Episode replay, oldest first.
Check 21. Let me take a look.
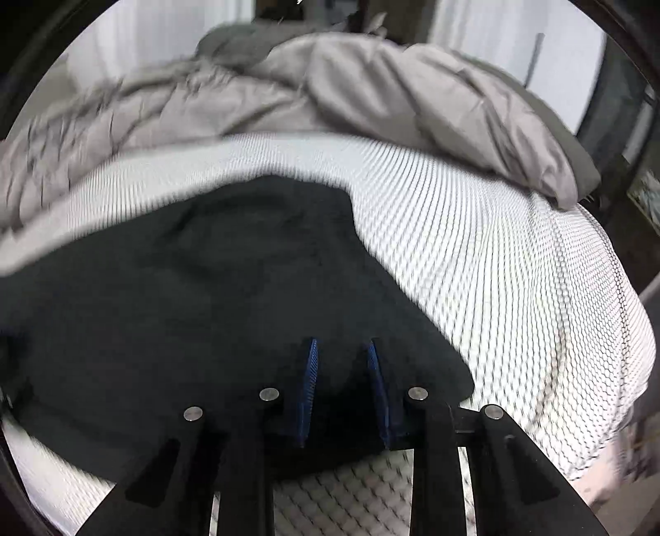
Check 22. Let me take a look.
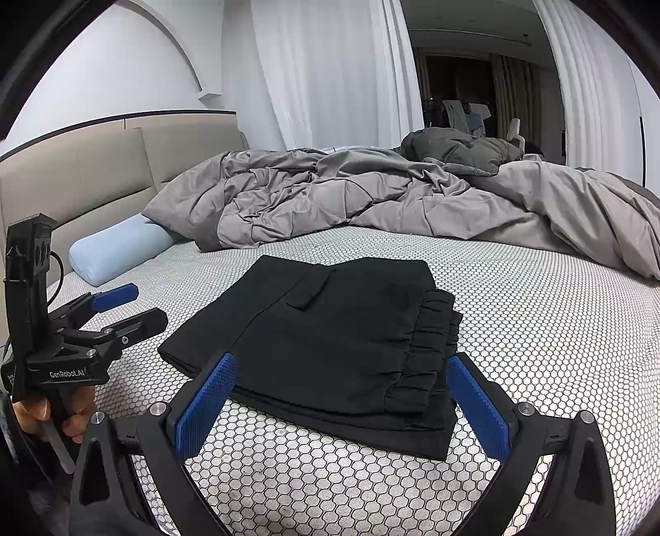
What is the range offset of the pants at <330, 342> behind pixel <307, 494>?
4.7 inches
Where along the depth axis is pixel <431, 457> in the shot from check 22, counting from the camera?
5.8 inches
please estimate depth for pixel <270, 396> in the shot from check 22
7.8 inches
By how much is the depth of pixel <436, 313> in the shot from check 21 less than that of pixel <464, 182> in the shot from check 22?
18.9 inches
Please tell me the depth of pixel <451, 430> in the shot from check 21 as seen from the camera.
2.6 inches
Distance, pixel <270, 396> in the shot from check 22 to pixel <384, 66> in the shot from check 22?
84.2 inches
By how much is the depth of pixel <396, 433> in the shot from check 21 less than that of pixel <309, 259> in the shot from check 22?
20.4 inches
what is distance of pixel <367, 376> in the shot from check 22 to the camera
8.1 inches
